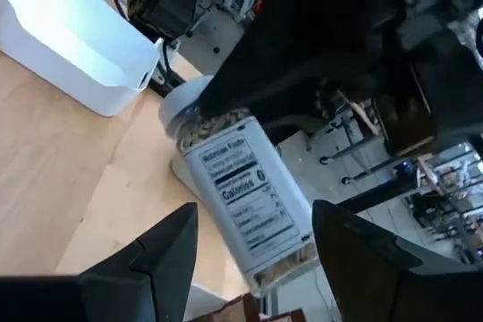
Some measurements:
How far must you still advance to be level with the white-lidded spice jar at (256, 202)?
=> 2.1cm
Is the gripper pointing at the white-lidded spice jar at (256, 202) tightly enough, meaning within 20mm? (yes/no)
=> Yes
